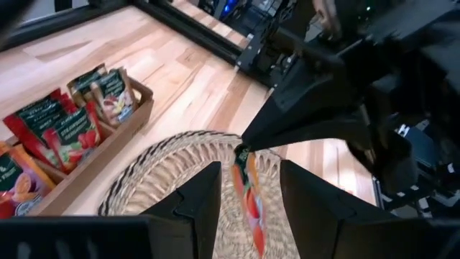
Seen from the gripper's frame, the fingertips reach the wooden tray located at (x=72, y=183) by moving 0.178 m to the left, 0.078 m down and 0.113 m forward.
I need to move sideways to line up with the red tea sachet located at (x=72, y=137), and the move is 0.182 m to the left.
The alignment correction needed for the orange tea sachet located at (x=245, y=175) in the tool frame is 0.001 m to the left and 0.021 m down.
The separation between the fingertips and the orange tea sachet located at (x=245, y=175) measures 0.039 m.
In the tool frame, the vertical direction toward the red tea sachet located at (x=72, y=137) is down.
